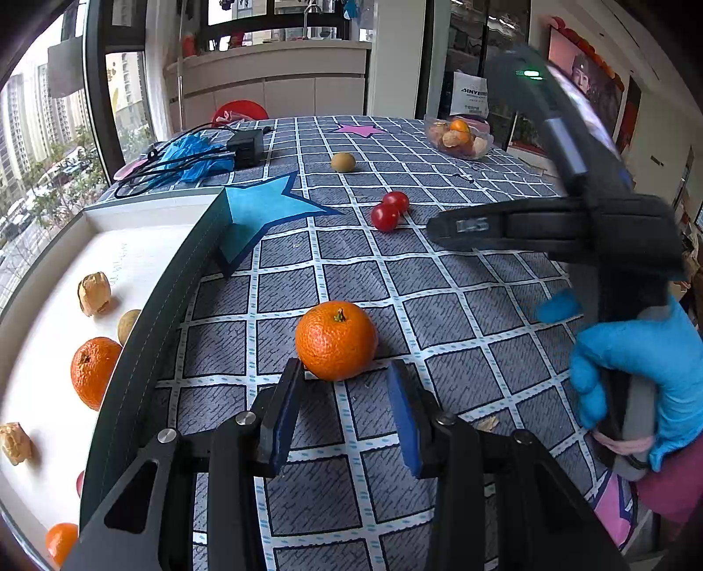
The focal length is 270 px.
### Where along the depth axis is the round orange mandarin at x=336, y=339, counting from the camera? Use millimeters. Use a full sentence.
The estimated depth of the round orange mandarin at x=336, y=339 from the camera is 108 millimeters.

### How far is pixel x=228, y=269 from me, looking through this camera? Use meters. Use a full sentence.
Along the camera's viewing axis, pixel x=228, y=269 is 0.172 meters out.

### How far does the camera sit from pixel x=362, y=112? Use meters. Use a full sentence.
In camera coordinates, pixel x=362, y=112 has a depth of 1.304 meters.

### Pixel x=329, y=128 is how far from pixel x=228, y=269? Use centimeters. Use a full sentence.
The distance of pixel x=228, y=269 from pixel x=329, y=128 is about 40.1 centimeters.

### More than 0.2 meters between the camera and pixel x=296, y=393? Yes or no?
no

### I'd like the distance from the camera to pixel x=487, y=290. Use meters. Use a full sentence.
In camera coordinates, pixel x=487, y=290 has a depth of 0.167 meters.

